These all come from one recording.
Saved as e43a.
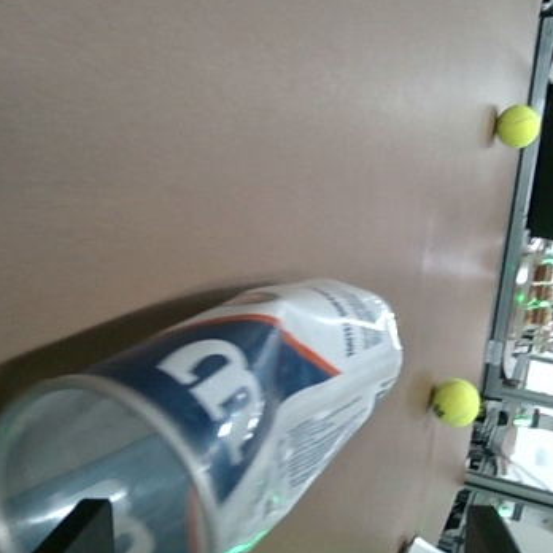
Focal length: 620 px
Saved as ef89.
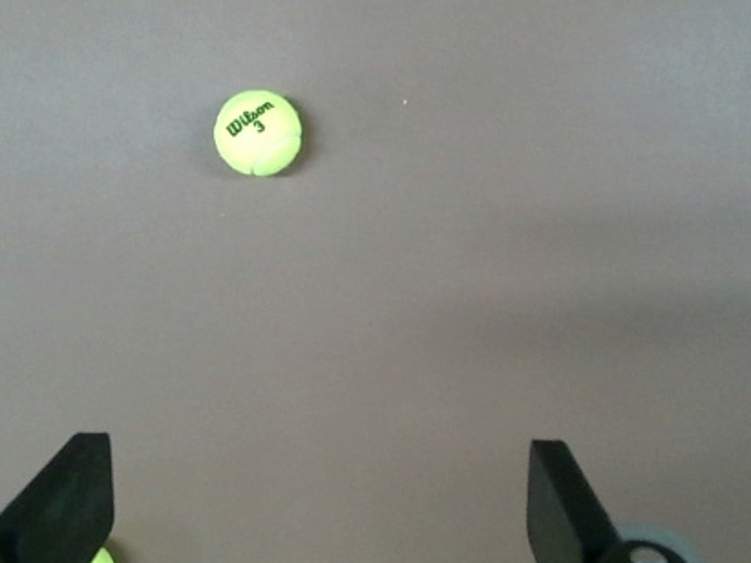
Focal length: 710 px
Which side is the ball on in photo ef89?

left

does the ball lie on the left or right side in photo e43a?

right

